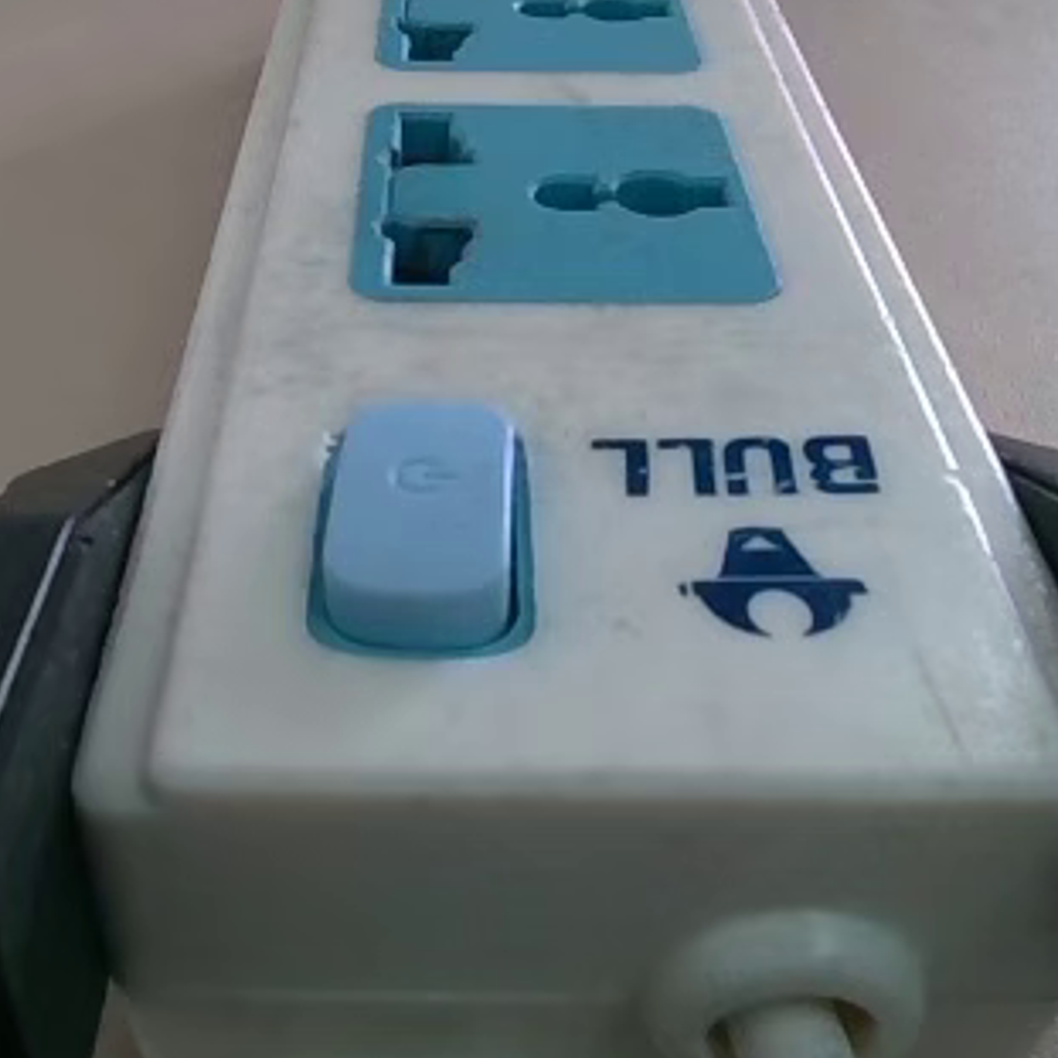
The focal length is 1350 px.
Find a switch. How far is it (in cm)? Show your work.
Location: (416, 559)
Endpoints: (324, 529), (515, 529)
Size in the image = 515 - 324 = 191 px
Actual size ≈ 1.1 cm
Distance from the camera = focal length · actual size / size in the image = 1350 · 1.1 / 191 = 7.8 cm
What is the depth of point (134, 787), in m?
0.067
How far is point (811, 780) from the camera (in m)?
0.066
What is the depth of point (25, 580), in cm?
7.4
